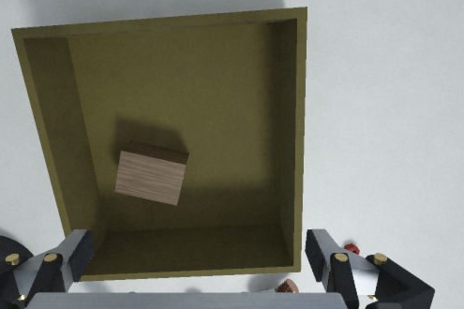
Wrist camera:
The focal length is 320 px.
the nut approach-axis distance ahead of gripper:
5 inches.
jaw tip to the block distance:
5 inches.
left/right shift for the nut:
5 inches right.
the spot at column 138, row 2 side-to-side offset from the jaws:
2 inches left.
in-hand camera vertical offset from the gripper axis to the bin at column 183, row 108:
1 inch up.
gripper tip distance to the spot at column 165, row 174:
5 inches.
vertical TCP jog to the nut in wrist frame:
4 inches down.
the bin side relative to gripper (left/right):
Left.
